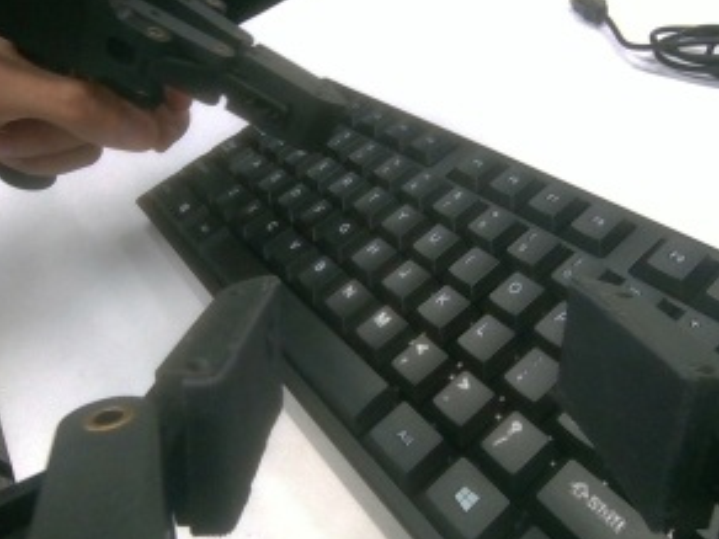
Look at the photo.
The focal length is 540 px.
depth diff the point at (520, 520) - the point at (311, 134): -0.08 metres
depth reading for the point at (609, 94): 0.27 metres
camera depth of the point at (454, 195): 0.21 metres
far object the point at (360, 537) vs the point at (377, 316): the point at (377, 316)
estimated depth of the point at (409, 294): 0.18 metres
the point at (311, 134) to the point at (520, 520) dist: 0.15 metres
